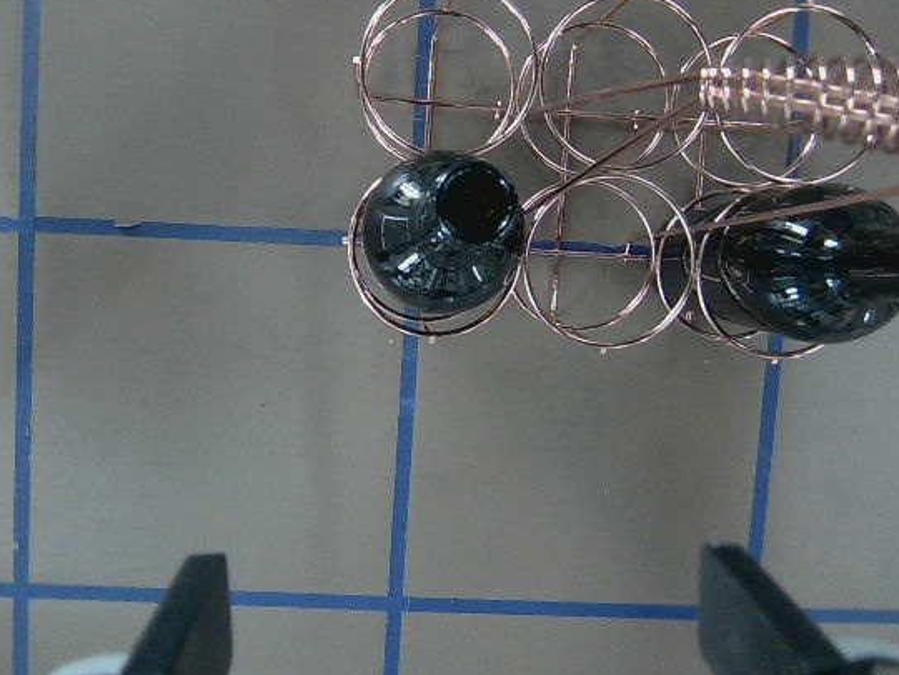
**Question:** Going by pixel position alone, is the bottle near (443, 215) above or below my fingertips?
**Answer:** above

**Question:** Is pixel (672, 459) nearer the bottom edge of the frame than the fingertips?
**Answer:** no

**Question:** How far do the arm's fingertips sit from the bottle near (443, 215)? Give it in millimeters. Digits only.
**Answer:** 109

